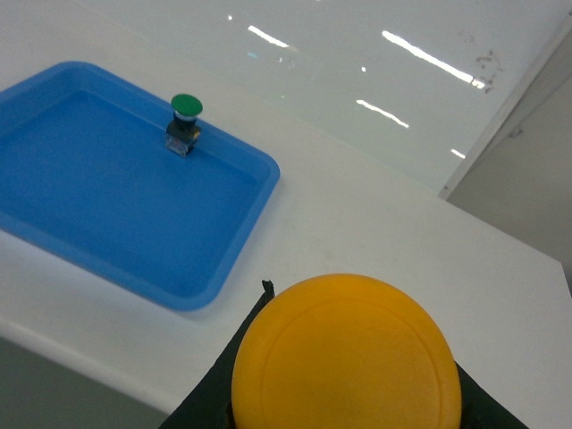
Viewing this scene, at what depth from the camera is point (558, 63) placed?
1.779ft

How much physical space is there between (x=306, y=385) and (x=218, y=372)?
1.9 centimetres

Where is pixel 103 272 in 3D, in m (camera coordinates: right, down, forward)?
(-0.170, 0.043, 0.326)

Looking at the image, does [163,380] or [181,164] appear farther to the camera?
[181,164]

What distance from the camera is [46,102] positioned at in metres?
0.45

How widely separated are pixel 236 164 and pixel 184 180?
0.08m

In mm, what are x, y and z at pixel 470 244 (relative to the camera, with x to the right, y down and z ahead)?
(309, 33, 609)

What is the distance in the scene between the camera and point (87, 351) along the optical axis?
31.2 cm

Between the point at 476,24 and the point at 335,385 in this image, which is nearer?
the point at 335,385

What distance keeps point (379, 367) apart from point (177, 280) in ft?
1.12

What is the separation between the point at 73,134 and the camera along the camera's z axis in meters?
0.44

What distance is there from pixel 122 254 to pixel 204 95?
32.6 centimetres

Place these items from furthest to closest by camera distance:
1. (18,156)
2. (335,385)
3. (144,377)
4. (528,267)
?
(528,267)
(18,156)
(144,377)
(335,385)

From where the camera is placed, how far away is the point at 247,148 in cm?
49.5

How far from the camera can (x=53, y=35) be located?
0.54m

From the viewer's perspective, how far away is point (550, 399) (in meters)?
0.47

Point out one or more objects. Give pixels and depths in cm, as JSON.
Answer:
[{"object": "yellow button", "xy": [348, 358], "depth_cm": 6.2}]

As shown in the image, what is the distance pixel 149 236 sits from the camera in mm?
394
